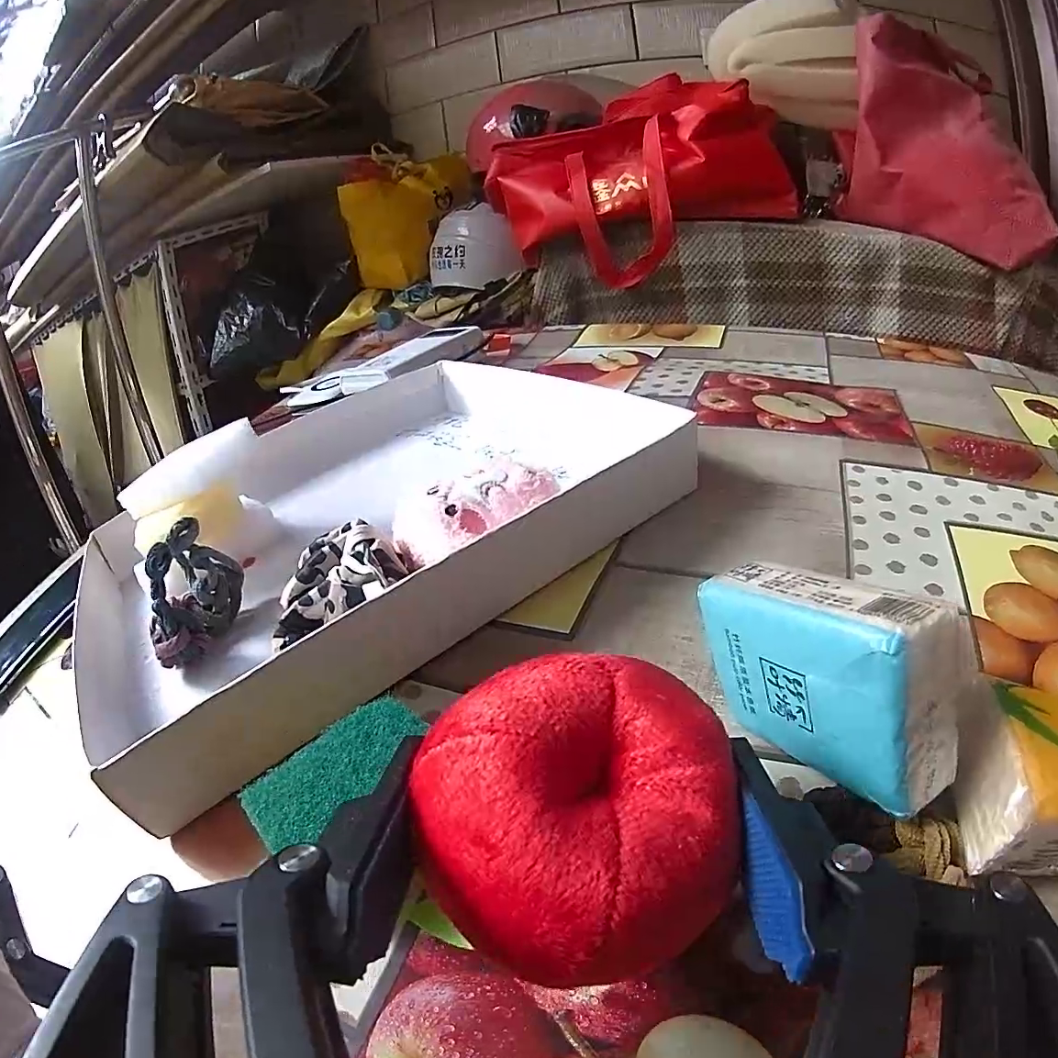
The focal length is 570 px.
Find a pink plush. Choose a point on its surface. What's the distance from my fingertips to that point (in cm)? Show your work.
Where the fingertips would meet: pixel (580, 756), depth ≈ 12.9 cm
Pink plush: pixel (477, 512), depth ≈ 21.6 cm
Forward = object depth − fingertip depth = 21.6 − 12.9 = 8.7 cm
Right of the fingertips ≈ -3.9 cm
Down from the fingertips ≈ -7.1 cm
Straight-line distance = √(forward² + right² + down²) = √(8.7² + (-3.9)² + (-7.1)²) = 11.9 cm
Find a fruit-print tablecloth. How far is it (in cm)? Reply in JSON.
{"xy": [904, 494], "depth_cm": 26.9}
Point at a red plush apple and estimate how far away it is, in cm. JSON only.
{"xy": [573, 815], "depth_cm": 8.7}
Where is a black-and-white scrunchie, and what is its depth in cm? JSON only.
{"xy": [339, 572], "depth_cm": 20.0}
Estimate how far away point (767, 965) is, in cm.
11.2
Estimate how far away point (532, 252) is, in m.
0.687
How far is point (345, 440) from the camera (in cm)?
38.2
